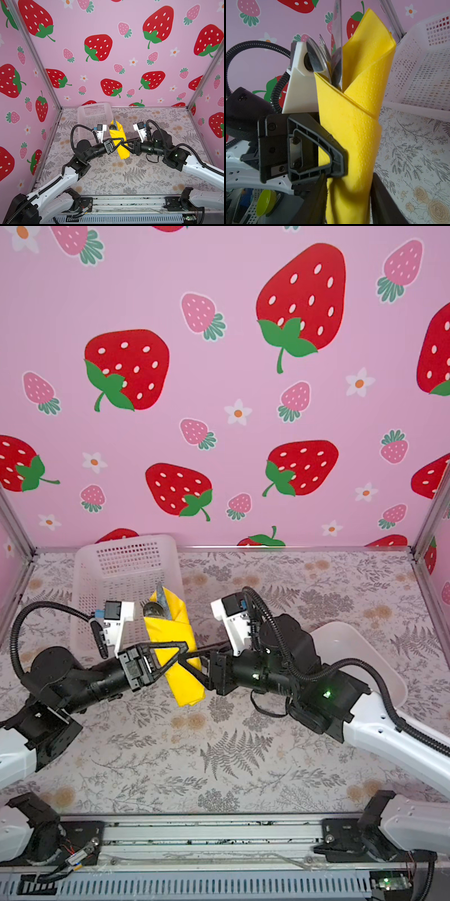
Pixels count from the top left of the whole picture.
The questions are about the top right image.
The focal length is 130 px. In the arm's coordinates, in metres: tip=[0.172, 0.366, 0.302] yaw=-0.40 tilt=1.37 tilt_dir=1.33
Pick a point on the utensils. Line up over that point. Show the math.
Utensils: at (322, 58)
Where the gripper would land: (347, 181)
Gap right in the picture ≈ 0.022 m, ignoring height (the point only appears left of the landing spot because of the viewpoint)
Gap up in the picture ≈ 0.070 m
Picture right, in the arm's axes = (cos(yaw), sin(yaw)) = (cos(-0.40), sin(-0.40)) = (0.921, -0.389)
Picture up, in the arm's axes = (-sin(yaw), cos(yaw)) = (0.389, 0.921)
Move = gap right * picture right + gap up * picture up = 0.022 * (0.921, -0.389) + 0.070 * (0.389, 0.921) = (0.047, 0.056) m
Goal = tip + move = (0.172, 0.366) + (0.047, 0.056) = (0.219, 0.422) m
Distance to move = sqrt(0.047^2 + 0.056^2) = 0.073 m
Lined up already (within 0.02 m)? 0.073 >= 0.02, so no
